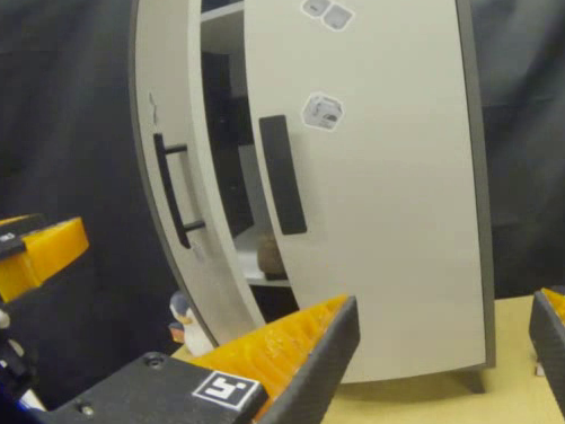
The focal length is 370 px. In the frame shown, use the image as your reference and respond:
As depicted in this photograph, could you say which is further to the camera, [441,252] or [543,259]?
[543,259]

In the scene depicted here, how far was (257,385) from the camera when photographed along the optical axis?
0.287 feet

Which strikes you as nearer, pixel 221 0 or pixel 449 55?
pixel 449 55

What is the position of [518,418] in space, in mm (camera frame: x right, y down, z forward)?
(326, 425, 421)

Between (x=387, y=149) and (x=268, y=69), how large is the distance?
0.578 feet

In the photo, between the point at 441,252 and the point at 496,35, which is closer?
the point at 441,252

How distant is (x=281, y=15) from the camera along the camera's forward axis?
0.369m

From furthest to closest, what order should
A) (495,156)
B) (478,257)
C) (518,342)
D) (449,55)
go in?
(495,156) → (518,342) → (478,257) → (449,55)

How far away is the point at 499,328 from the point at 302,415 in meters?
0.802

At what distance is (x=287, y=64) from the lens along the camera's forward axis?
38.4 cm

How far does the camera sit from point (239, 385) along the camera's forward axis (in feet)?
0.285

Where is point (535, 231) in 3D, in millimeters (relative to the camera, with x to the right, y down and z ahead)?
(674, 85, 802)

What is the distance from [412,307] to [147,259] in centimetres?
92.9

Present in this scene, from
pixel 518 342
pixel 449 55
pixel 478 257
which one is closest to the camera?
pixel 449 55

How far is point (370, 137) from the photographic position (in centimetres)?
38.8

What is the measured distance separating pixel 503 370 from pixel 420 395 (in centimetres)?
17.4

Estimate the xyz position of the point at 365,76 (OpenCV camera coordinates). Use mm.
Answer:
(86, -171, 367)

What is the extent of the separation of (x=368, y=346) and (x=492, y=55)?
0.829 meters

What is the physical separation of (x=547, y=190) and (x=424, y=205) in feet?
2.072

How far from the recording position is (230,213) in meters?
0.776

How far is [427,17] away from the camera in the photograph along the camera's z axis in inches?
12.69

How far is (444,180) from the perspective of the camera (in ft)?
1.248

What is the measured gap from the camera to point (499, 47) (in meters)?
0.702
